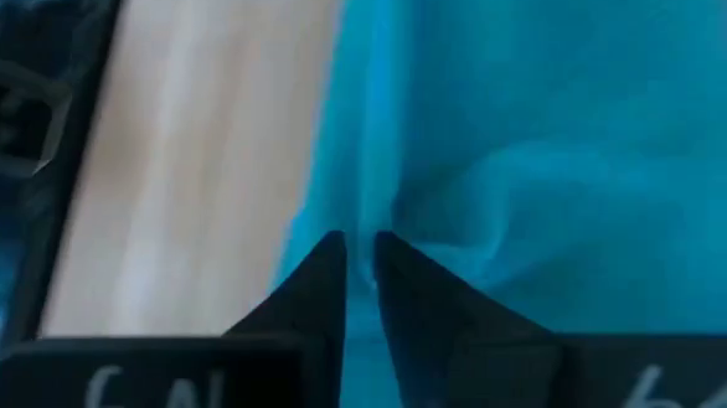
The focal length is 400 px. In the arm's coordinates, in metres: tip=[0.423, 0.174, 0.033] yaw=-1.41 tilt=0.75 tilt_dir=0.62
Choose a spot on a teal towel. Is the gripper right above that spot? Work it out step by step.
Teal towel: at (370, 210)
Where the gripper would land: (396, 266)
Error right in the image ≈ -0.006 m
Error up in the image ≈ 0.018 m
Image right, in the arm's axes = (cos(yaw), sin(yaw)) = (cos(-1.41), sin(-1.41)) = (0.160, -0.987)
Image up, in the arm's axes = (-sin(yaw), cos(yaw)) = (0.987, 0.160)
Move = error right × image right + error up × image up = -0.006 × (0.160, -0.987) + 0.018 × (0.987, 0.160) = (0.017, 0.009) m
Target = tip + move = (0.423, 0.174) + (0.017, 0.009) = (0.440, 0.183) m
Distance to move = √(0.017² + 0.009²) = 0.019 m
Lined up (within 0.02 m)? 0.019 < 0.02, so yes
